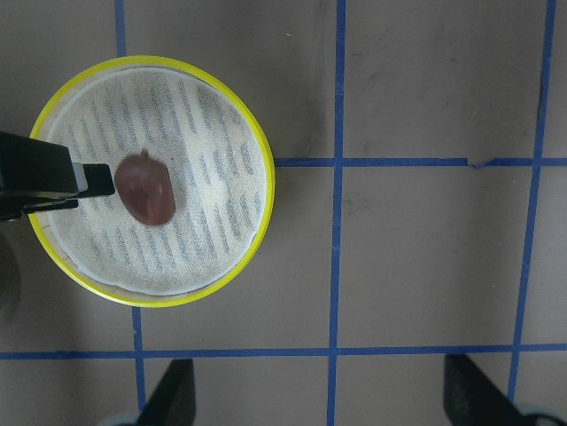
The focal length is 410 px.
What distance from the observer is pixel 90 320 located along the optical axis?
503mm

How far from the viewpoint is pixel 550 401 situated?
1.775 ft

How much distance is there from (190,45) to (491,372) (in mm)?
546

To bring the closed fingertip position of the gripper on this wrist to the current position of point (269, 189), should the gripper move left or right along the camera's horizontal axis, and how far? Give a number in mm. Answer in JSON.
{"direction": "left", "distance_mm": 28}

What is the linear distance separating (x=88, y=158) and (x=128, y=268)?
11.0 cm

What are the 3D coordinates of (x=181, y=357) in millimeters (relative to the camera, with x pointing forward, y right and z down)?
(514, -135, 185)

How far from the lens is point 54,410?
522 mm

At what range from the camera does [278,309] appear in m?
0.51

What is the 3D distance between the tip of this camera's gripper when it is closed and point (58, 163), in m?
0.19

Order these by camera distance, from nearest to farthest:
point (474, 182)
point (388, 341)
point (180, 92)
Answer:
point (180, 92) → point (474, 182) → point (388, 341)

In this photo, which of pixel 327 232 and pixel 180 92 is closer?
pixel 180 92

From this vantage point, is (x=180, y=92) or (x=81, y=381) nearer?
(x=180, y=92)

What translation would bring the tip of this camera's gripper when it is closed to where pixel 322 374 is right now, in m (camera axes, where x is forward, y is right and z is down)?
(0.364, 0.033, 0.149)

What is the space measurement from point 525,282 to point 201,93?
17.55 inches

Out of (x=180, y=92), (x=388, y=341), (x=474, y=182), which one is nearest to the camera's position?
(x=180, y=92)

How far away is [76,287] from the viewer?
495 millimetres

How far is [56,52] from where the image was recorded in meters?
0.45

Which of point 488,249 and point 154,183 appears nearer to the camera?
point 154,183

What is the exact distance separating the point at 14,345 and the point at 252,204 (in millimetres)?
370

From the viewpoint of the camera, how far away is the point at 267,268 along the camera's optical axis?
0.50 m

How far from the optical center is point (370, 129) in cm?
47.2

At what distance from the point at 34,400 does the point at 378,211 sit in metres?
0.50

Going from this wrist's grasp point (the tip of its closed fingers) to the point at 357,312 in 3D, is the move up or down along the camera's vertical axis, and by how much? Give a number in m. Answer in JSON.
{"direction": "down", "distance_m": 0.068}

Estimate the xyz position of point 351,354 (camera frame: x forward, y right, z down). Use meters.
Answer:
(0.520, 0.079, 0.183)

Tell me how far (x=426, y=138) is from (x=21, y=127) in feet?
1.52

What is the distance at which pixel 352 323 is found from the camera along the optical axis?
51.3 centimetres

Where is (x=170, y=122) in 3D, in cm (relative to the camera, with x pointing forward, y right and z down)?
(38.1, -11.0, -8.2)
